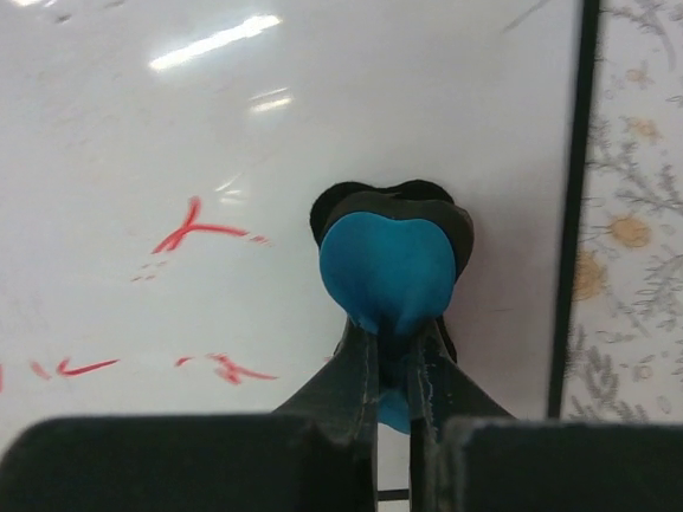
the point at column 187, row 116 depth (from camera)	121 millimetres
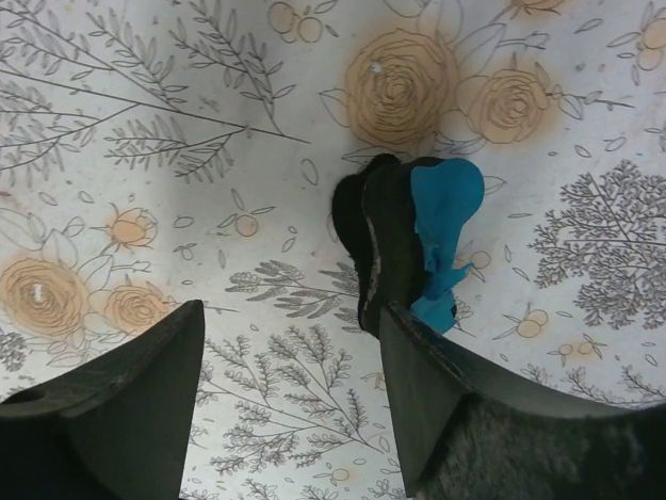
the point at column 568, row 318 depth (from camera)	215 millimetres
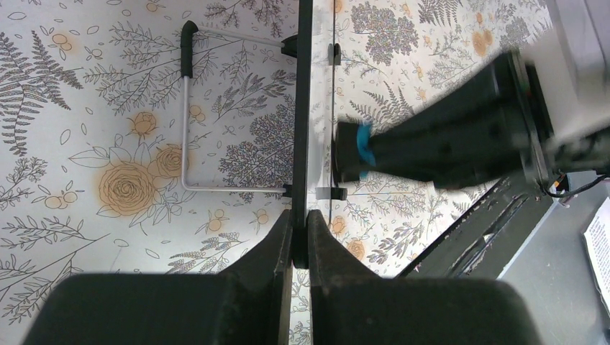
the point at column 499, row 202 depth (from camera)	535 millimetres
